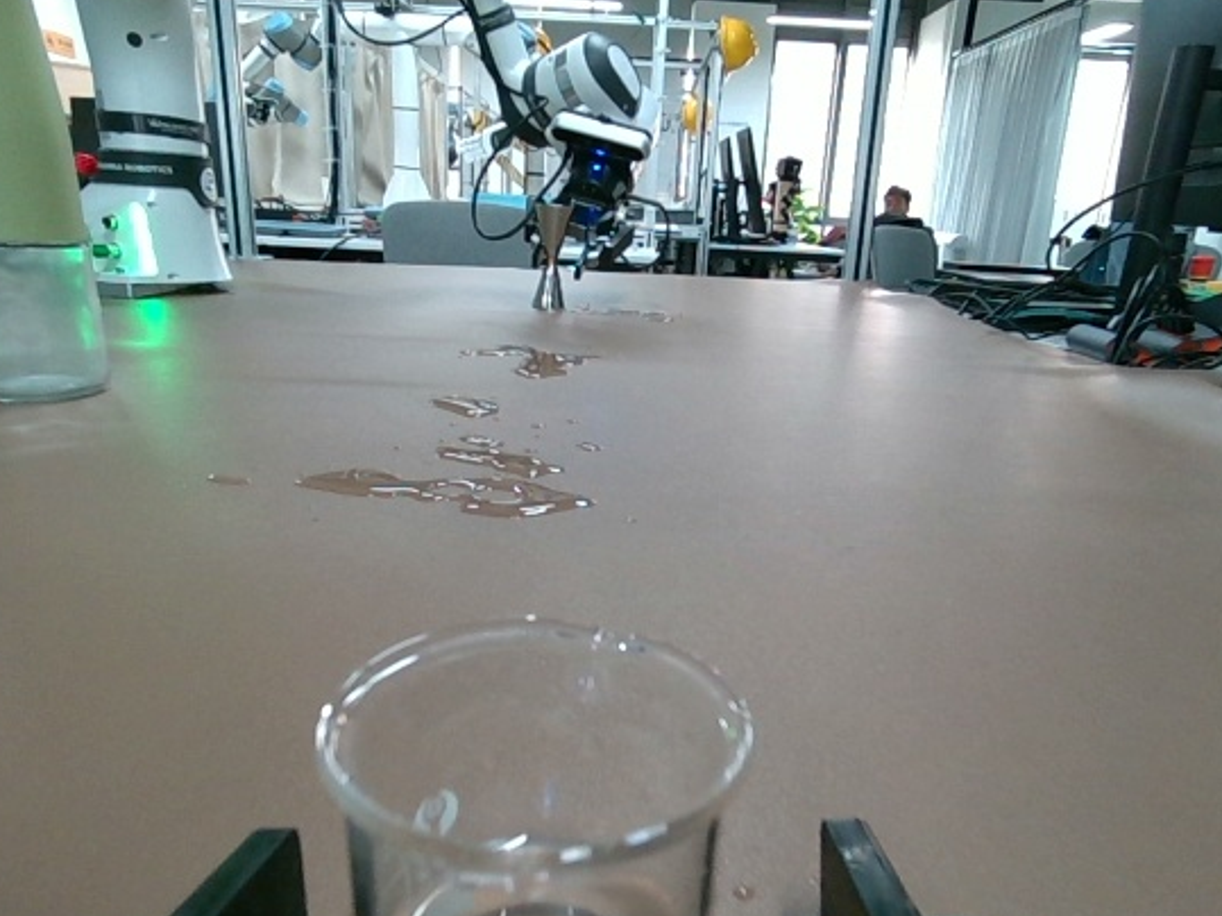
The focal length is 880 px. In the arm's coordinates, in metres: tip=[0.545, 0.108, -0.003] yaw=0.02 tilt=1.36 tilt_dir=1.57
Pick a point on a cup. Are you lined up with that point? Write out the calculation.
Cup: pixel (531, 776)
Going straight down, the gripper lands at: (565, 852)
Offset right in the picture ≈ -0.009 m
Offset up in the picture ≈ 0.027 m
Picture right, in the arm's axes = (cos(yaw), sin(yaw)) = (cos(0.02), sin(0.02)) = (1.000, 0.020)
Picture up, in the arm's axes = (-sin(yaw), cos(yaw)) = (-0.020, 1.000)
Move = offset right × picture right + offset up × picture up = -0.009 × (1.000, 0.020) + 0.027 × (-0.020, 1.000) = (-0.010, 0.027) m
New position = tip + move = (0.545, 0.108) + (-0.010, 0.027) = (0.535, 0.135) m
Distance to move = √((-0.010)² + 0.027²) = 0.029 m
Lined up (within 0.02 m)? 0.029 ≥ 0.02, so no
